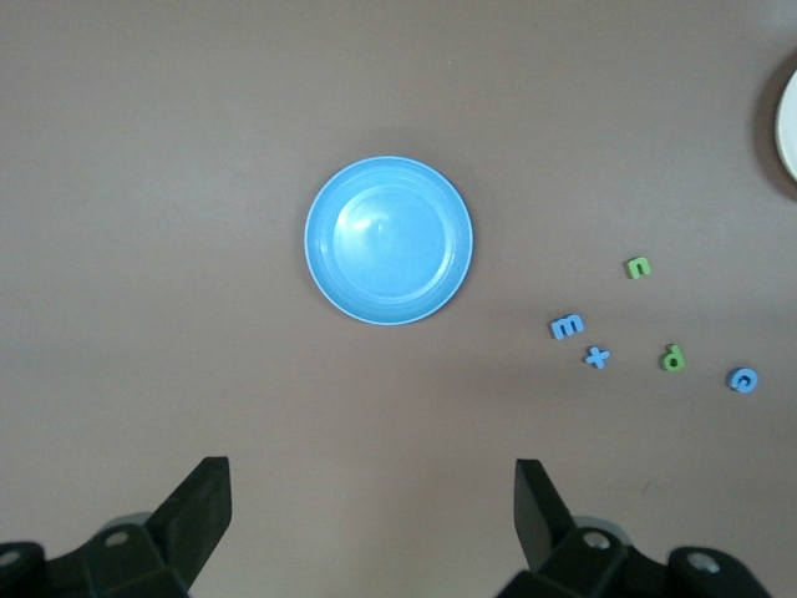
Query: Under 90 centimeters from my fingertips to the blue plate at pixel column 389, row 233? Answer in JSON.
Result: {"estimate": true}
